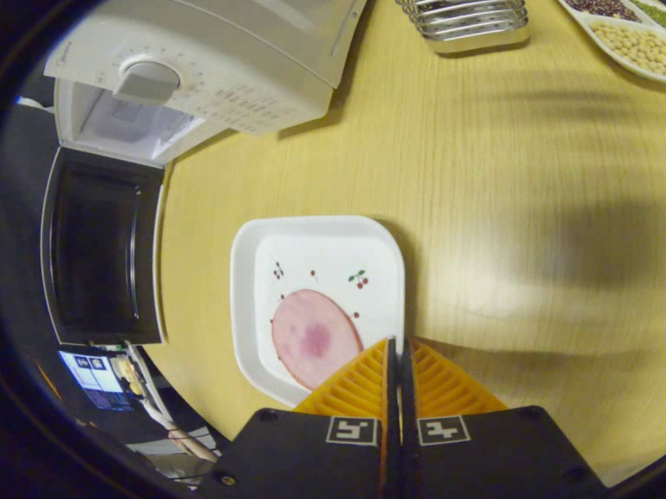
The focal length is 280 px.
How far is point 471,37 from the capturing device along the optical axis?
98 millimetres

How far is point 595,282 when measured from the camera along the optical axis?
0.080 metres

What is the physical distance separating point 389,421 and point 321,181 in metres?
0.160

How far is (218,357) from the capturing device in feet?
0.895

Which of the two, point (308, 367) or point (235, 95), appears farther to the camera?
point (308, 367)

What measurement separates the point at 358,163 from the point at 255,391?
0.248 meters

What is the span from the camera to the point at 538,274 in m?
0.098

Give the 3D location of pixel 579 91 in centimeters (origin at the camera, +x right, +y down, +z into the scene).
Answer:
(12.7, -9.8, 7.9)

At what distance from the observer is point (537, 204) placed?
0.331ft

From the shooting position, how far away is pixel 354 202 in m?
0.162

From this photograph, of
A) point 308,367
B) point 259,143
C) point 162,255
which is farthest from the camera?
point 162,255

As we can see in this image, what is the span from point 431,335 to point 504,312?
3.9 centimetres

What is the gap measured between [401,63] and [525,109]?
0.096m

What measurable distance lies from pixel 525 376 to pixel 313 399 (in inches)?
3.88

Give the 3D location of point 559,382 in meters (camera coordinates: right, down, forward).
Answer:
(0.102, 0.077, 0.084)

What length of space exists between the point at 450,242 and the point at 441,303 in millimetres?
35

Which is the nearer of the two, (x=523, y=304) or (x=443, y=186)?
(x=523, y=304)

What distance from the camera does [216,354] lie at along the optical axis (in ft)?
0.900

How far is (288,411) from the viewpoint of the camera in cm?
7.2

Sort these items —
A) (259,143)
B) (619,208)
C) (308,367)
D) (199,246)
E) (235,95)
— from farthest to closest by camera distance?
(199,246) → (259,143) → (308,367) → (235,95) → (619,208)

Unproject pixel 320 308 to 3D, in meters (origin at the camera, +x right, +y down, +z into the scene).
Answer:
(-0.009, 0.040, 0.162)

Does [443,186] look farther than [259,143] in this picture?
No

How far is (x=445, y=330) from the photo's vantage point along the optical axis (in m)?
0.124
